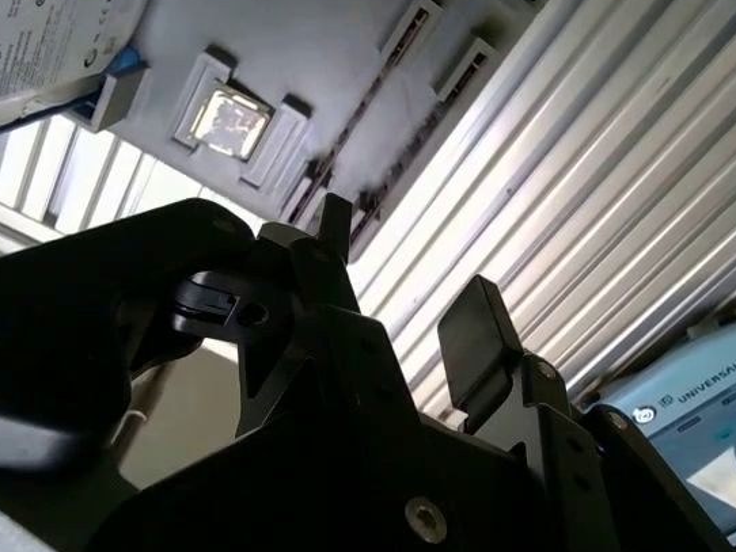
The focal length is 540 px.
the spot at pixel 363,246 distance from lens (mm) ... 345
Distance (the spot at pixel 477,370, the spot at pixel 313,23) (mm) ... 222
nearer to lens (the spot at pixel 526,148 / the spot at pixel 254,242) ... spot at pixel 254,242
farther target (the spot at pixel 313,23, the spot at pixel 212,204) ... spot at pixel 313,23
the spot at pixel 482,488 distance to camera (mm) ... 80
the spot at pixel 477,370 camera depth (mm) ... 132
Euclidean the spot at pixel 526,148–the spot at pixel 482,488 (mm) ... 270
